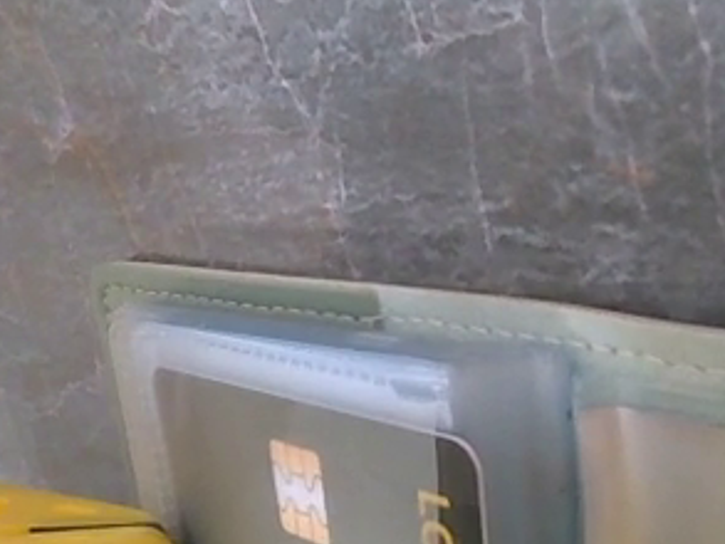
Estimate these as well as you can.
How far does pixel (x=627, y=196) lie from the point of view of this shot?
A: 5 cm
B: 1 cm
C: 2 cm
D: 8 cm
D

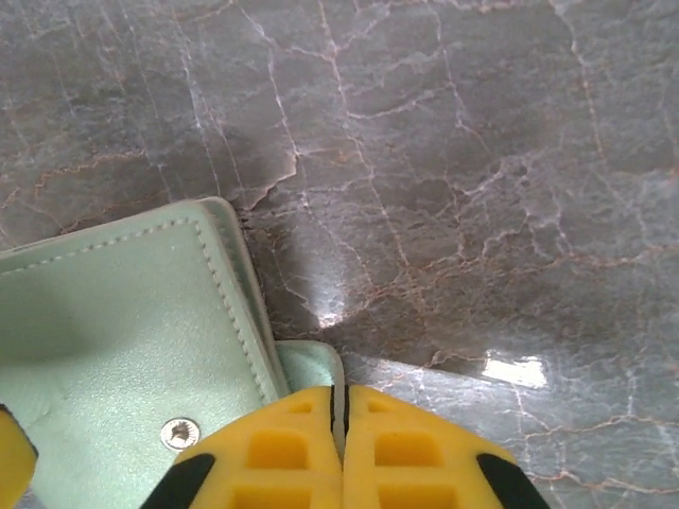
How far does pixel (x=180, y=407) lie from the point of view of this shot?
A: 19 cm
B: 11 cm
B

